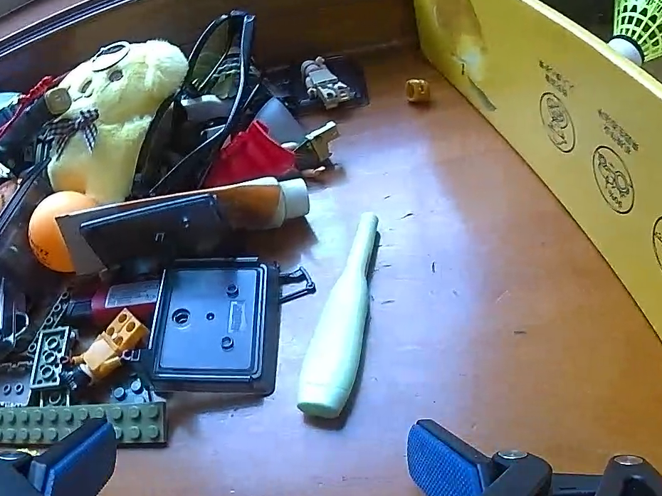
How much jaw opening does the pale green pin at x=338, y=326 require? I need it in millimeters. Approximately 19 millimeters
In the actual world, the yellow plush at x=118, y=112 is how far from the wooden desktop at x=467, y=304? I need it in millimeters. Approximately 187 millimeters
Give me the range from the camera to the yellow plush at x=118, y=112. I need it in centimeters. Approximately 24.7 centimeters
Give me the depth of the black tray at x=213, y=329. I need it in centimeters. Approximately 21.3 centimeters
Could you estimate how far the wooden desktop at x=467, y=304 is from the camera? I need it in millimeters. Approximately 203 millimeters
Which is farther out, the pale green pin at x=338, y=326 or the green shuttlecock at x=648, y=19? The green shuttlecock
